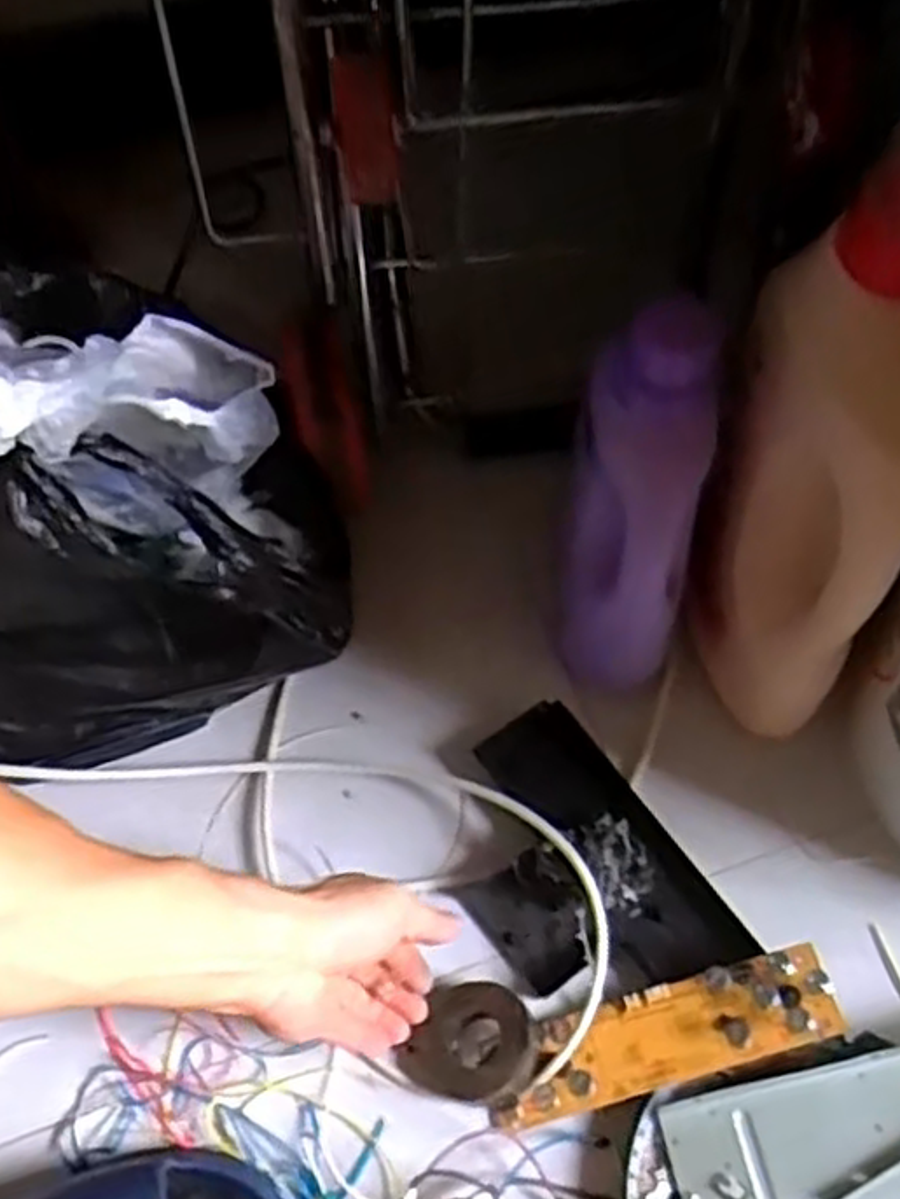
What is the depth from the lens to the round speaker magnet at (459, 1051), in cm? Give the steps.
Edge pixels: (396, 1053), (538, 1052)
Physical span parallel to the image plane ≈ 8.4 cm
Span in the image = √((538 − 396)² + (1053 − 1052)²) = 142 px
Focal length ≈ 1120 px
Depth = focal length × physical span / span in the image = 1120 × 8.4 / 142 = 66.3 cm
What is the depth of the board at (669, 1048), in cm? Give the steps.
Edge pixels: (494, 1116), (843, 1014)
Physical span parallel to the image plane ≈ 21.1 cm
Span in the image = √((843 − 494)² + (1116 − 1014)²) = 364 px
Depth = focal length × physical span / span in the image = 1120 × 21.1 / 364 = 64.9 cm
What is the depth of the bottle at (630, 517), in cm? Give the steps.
Edge pixels: (677, 295), (598, 690)
Physical span parallel to the image plane ≈ 23.7 cm
Span in the image = √((677 − 598)² + (690 − 295)²) = 403 px
Depth = focal length × physical span / span in the image = 1120 × 23.7 / 403 = 65.9 cm
